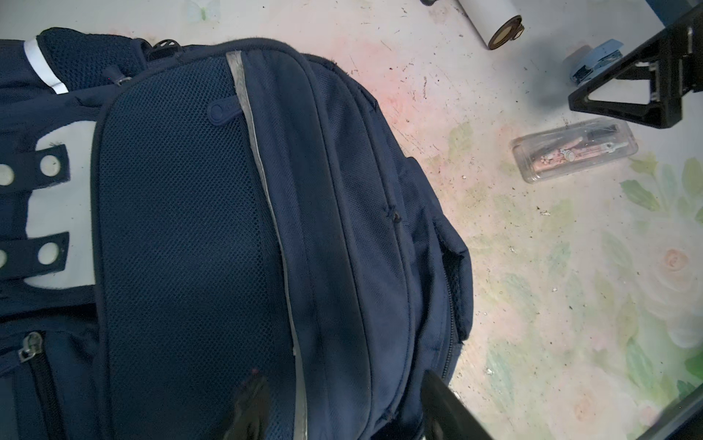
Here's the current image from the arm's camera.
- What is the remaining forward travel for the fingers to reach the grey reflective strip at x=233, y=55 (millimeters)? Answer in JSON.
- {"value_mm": 137}
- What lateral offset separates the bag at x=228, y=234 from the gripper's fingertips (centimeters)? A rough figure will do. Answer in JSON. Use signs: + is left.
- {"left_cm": 7}
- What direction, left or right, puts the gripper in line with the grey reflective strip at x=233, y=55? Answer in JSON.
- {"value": "left"}
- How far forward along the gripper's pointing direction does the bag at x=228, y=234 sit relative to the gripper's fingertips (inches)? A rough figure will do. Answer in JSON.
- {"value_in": 3}
